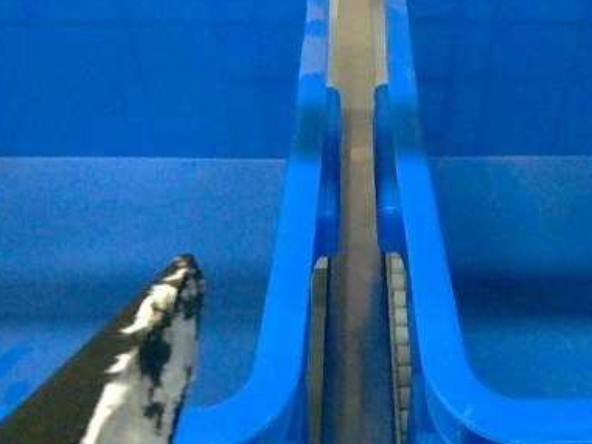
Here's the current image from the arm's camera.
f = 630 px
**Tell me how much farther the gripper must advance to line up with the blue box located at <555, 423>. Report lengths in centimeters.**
3.8 centimetres

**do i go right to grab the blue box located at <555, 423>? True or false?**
True

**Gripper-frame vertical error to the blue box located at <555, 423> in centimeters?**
Down by 9.3 centimetres

